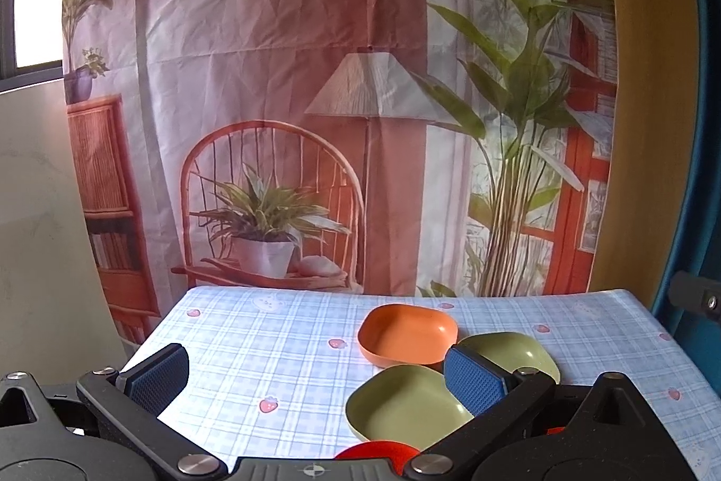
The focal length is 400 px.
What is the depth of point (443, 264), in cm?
71.6
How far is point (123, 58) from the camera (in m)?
0.660
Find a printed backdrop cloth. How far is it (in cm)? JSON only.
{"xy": [323, 108], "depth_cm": 63.7}
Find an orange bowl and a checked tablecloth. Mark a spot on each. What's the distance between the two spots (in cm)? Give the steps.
Orange bowl: at (407, 334), depth ~ 55.9 cm
Checked tablecloth: at (270, 352), depth ~ 53.9 cm
Difference across the image ~ 19.7 cm
Depth difference = 55.9 - 53.9 = 2.0 cm
Straight-line distance = sqrt(difference across the image**2 + depth difference**2) = sqrt(19.7**2 + 2.0**2) = 19.8 cm
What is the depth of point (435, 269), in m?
0.723
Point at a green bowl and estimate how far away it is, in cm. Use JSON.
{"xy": [513, 353], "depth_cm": 48.3}
